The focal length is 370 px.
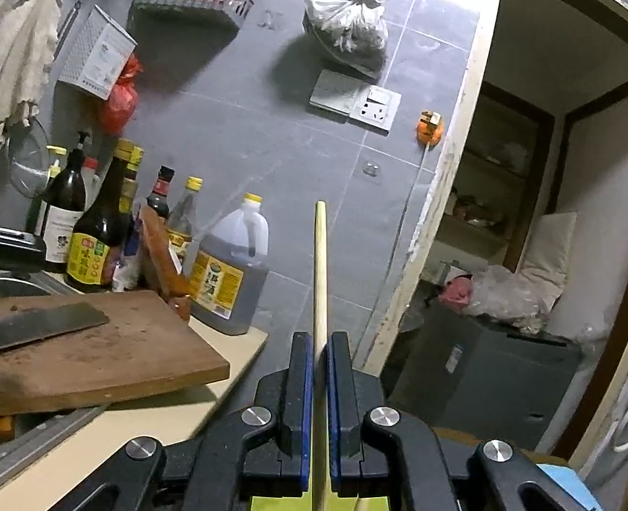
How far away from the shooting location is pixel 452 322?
1283 millimetres

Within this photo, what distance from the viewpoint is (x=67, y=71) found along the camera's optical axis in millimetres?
518

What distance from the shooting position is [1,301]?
377mm

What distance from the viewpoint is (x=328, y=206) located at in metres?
0.717

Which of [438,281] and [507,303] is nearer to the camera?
[507,303]

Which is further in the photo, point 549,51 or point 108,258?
point 549,51

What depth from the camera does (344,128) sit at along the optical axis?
0.703m

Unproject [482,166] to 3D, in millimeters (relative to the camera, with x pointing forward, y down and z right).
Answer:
(1936, -508, 969)

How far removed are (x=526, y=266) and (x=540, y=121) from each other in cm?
90.6

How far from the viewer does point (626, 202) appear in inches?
41.28

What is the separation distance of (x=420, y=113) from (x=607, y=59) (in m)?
1.536

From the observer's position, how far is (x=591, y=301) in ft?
3.710

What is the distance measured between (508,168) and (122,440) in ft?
7.087

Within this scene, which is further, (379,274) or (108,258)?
(379,274)

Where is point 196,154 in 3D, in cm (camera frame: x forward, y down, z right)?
(72.8, -21.0, -24.6)

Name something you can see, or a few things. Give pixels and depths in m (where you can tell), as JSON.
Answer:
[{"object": "cleaver", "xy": [30, 326], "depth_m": 0.345}, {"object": "open doorway", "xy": [554, 215], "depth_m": 1.522}, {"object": "pale wooden chopstick", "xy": [319, 275]}, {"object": "wooden cutting board", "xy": [102, 359], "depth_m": 0.345}]

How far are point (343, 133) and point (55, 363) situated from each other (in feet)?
2.052

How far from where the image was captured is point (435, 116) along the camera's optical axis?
0.659m
